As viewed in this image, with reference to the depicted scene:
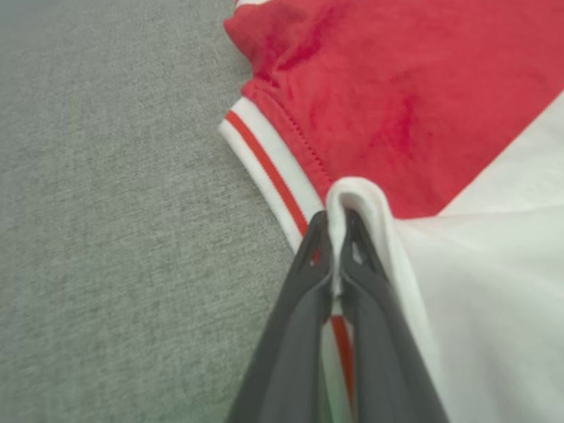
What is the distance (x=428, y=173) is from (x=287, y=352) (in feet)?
0.21

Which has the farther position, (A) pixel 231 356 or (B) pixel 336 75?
(B) pixel 336 75

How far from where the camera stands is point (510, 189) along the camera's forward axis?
0.09 m

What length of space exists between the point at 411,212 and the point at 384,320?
0.122ft

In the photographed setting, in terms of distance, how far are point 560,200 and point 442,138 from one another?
0.121ft

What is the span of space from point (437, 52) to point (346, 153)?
5.3cm

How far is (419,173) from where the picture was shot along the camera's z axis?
9.7 cm

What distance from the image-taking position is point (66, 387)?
0.10 metres

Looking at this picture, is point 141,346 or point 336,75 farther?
point 336,75

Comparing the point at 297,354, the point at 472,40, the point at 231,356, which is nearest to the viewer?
the point at 297,354

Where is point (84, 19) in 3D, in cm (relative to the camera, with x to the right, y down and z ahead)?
(-10.8, -10.6, 19.2)

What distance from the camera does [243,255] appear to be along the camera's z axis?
10.0 centimetres

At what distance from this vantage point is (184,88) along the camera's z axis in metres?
0.14

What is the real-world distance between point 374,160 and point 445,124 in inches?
1.02

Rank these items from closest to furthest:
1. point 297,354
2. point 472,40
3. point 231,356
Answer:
point 297,354 → point 231,356 → point 472,40

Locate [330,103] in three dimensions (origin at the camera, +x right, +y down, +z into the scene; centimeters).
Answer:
(1.6, -3.6, 11.2)

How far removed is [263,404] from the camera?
0.185ft

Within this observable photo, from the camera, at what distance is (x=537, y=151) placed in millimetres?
92

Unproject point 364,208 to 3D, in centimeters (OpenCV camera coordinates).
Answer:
(2.3, -0.1, 9.1)

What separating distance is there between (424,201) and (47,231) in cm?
12.1

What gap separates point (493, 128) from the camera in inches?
3.84

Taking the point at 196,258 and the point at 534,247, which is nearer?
the point at 534,247

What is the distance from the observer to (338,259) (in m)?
0.09
